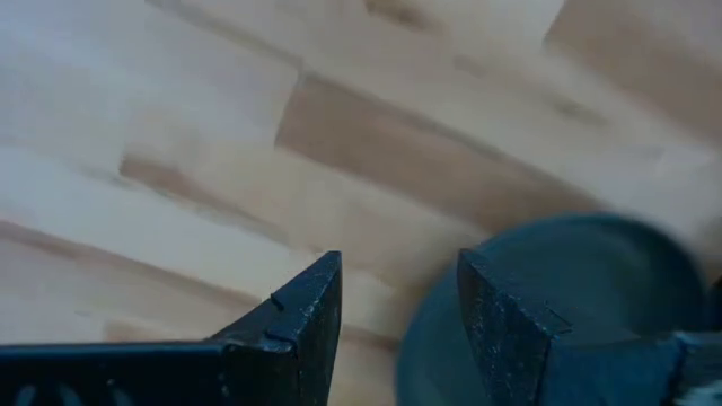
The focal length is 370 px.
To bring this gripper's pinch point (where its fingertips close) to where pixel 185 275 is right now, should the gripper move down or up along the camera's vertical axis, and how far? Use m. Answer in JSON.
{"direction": "down", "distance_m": 0.023}

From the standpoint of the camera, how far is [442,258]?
8.84 inches

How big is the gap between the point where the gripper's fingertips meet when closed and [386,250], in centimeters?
10.9

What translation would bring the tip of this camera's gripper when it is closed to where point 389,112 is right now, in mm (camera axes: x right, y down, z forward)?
(0, -65, 79)

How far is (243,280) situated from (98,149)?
0.326 feet

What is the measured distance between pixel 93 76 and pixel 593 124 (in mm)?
257

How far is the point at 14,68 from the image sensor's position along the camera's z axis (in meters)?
0.162

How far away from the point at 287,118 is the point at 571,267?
196 mm

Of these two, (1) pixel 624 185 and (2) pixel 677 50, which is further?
(1) pixel 624 185

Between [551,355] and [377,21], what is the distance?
0.160 metres

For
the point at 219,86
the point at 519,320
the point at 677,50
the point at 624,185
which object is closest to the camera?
the point at 519,320

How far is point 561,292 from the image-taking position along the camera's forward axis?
238 millimetres

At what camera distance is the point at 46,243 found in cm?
19.2

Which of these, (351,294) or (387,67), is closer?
(387,67)

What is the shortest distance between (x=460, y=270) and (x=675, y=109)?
197 mm

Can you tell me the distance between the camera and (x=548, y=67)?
0.623ft

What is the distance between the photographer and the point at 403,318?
0.237 metres

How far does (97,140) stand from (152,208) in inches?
1.61

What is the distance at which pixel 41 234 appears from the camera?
19.0 cm

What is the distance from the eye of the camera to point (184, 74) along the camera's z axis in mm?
171

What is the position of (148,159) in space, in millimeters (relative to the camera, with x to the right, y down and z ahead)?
(-111, -22, 183)

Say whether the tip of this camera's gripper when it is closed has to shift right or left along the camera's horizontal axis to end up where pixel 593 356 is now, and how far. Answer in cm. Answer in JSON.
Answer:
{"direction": "right", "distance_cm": 2.2}

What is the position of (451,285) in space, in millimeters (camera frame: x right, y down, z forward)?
(51, 51, 225)

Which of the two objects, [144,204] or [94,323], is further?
[94,323]

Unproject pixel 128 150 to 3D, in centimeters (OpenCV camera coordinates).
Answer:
(-11.9, -2.6, 18.0)

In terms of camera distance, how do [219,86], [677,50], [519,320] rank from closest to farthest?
[519,320] < [219,86] < [677,50]

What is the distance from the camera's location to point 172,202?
0.192 metres
